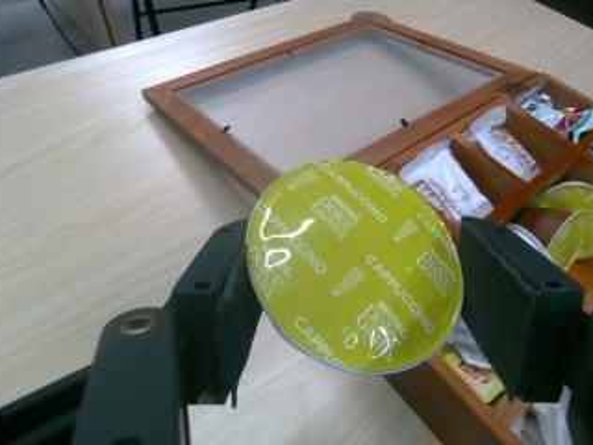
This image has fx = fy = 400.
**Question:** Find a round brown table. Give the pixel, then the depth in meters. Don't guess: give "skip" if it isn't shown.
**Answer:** skip

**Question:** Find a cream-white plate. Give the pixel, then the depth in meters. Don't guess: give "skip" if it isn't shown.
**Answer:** skip

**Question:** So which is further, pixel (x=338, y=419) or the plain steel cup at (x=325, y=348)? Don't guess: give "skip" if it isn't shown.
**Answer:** skip

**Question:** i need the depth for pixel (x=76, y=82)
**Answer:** about 0.347 m

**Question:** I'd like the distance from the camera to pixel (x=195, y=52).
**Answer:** about 0.388 m

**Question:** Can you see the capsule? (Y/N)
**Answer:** Y

